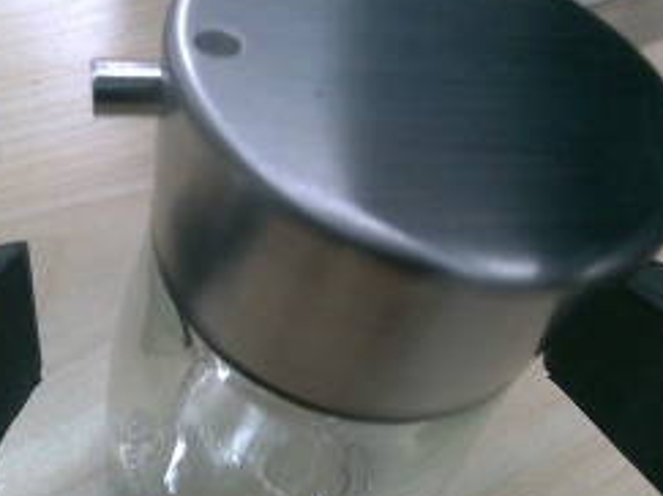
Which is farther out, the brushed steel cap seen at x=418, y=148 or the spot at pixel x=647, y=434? The spot at pixel x=647, y=434
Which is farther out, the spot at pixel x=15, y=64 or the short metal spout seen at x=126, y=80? The spot at pixel x=15, y=64
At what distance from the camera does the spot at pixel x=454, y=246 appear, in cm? Around 4.4 cm
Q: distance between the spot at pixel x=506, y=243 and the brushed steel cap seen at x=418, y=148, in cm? Around 1.0 cm
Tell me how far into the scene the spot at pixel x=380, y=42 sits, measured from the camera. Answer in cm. Around 5.7 cm
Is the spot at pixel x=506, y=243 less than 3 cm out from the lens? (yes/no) No
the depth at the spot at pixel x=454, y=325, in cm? Around 4.4 cm
